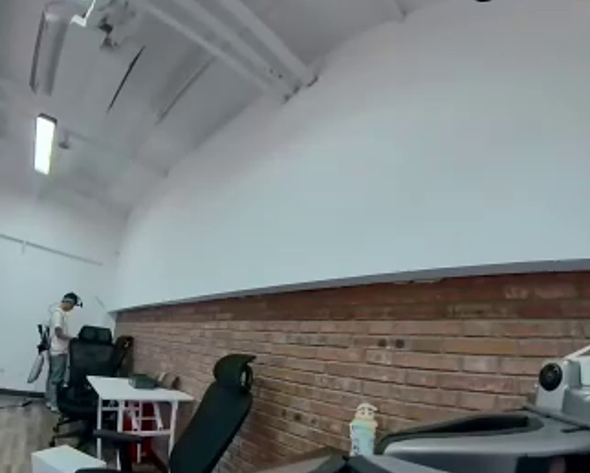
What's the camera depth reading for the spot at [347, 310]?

43 inches

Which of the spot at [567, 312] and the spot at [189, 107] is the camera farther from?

the spot at [189, 107]

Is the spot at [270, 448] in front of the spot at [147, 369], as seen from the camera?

yes

